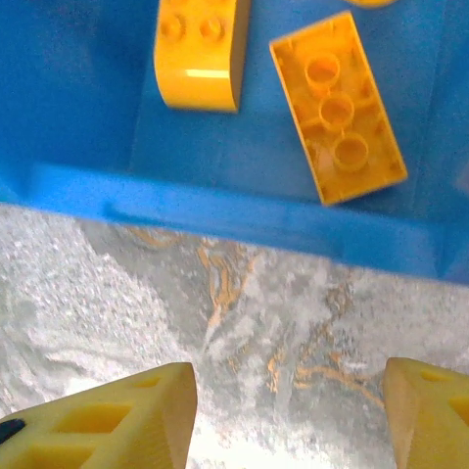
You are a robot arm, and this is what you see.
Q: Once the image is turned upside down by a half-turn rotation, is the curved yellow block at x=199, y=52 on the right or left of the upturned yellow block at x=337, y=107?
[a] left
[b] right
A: [b] right
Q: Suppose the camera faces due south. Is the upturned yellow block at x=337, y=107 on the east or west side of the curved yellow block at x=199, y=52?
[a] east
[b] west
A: [b] west
